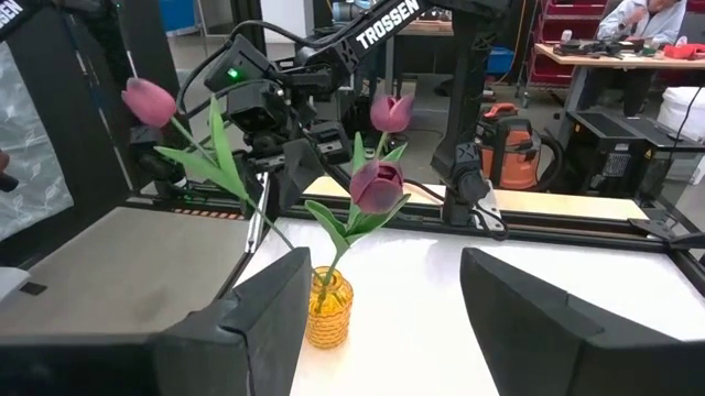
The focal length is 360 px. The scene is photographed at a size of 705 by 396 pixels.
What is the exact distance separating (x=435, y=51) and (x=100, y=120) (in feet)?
8.31

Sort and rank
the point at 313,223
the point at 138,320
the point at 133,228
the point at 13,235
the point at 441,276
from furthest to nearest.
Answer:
the point at 133,228
the point at 13,235
the point at 138,320
the point at 313,223
the point at 441,276

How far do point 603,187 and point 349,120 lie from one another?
1870 millimetres

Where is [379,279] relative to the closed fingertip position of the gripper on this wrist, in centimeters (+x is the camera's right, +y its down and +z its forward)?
(3.1, 11.3, 46.9)

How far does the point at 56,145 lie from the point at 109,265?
2.347 feet

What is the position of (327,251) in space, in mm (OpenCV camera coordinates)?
(-47, 93, 638)

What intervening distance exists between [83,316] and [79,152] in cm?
99.2

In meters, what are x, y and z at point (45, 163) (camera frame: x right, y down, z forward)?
(-1.619, -0.190, 1.844)

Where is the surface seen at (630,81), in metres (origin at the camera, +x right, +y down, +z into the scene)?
(2.223, -0.946, 2.827)

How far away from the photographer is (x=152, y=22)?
2.49 meters

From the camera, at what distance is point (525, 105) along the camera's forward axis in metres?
3.96

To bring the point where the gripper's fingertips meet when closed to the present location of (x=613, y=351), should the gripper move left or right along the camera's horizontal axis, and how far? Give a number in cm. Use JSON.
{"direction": "right", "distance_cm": 2.8}

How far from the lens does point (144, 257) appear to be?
6.225 feet

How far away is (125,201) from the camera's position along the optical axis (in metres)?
2.38

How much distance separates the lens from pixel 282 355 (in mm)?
78

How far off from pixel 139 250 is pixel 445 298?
76.41 inches

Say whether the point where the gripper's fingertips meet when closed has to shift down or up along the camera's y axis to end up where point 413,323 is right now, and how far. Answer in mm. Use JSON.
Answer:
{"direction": "down", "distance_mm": 159}

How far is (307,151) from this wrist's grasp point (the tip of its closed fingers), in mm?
299

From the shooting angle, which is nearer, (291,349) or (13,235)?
(291,349)

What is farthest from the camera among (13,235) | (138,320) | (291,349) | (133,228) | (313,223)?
(133,228)

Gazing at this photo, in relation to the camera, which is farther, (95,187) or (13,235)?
(95,187)

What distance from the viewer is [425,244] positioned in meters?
0.65

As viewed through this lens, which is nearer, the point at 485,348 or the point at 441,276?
the point at 485,348

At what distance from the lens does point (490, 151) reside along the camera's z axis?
6.787ft

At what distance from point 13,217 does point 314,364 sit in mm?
2044

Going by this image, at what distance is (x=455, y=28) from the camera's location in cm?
51.8

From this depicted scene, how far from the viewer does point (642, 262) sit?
601 millimetres
